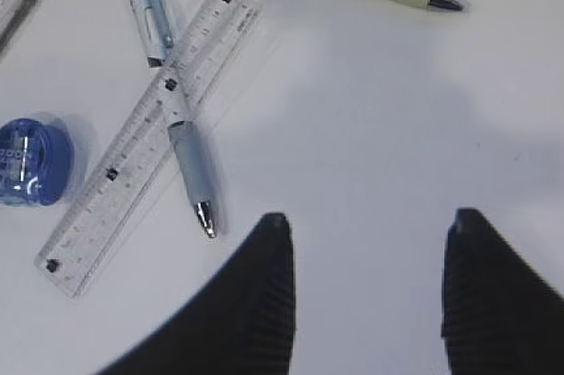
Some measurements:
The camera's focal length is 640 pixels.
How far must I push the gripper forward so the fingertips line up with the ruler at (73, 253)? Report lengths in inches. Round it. It's 6 in.
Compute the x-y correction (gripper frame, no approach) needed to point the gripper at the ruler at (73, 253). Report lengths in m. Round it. It's 0.13 m left and 0.12 m down in the gripper's frame.
